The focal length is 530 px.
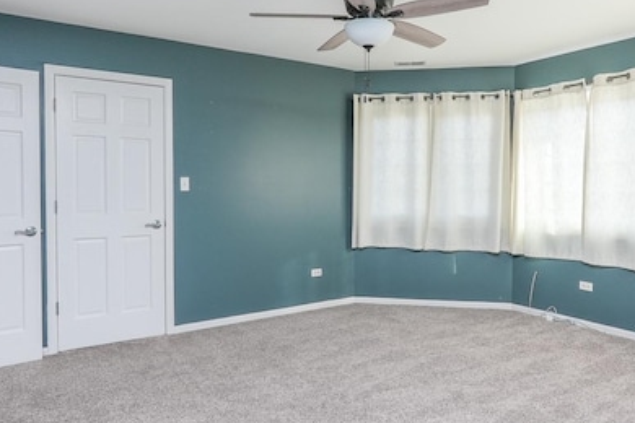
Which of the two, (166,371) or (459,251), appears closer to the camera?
(166,371)

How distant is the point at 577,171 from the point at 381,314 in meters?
2.20

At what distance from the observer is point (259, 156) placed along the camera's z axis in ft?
16.4

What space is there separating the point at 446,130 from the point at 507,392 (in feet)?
9.13

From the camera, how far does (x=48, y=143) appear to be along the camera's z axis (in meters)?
4.00

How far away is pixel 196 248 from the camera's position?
4696mm

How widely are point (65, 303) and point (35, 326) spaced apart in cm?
26

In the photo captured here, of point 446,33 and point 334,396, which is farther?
point 446,33

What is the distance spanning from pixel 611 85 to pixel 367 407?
3.21 meters

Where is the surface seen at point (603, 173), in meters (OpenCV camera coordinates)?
(2.38, -0.32, 4.26)

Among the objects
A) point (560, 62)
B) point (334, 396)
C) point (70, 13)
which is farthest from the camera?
point (560, 62)

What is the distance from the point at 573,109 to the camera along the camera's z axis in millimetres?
4486

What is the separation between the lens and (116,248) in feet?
14.2

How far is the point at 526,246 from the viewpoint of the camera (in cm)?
496

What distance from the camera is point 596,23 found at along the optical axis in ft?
12.4

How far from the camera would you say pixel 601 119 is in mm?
4232

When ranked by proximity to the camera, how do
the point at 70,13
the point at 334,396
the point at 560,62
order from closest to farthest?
the point at 334,396 < the point at 70,13 < the point at 560,62

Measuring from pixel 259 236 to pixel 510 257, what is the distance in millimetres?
2483

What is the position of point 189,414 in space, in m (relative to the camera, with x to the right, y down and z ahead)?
(-0.68, 1.10, 2.97)

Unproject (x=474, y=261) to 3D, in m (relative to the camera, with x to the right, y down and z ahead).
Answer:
(1.60, 0.50, 5.29)

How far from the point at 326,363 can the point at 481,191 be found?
2.42 meters

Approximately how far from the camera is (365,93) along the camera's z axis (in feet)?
17.9

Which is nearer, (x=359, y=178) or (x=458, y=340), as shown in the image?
(x=458, y=340)
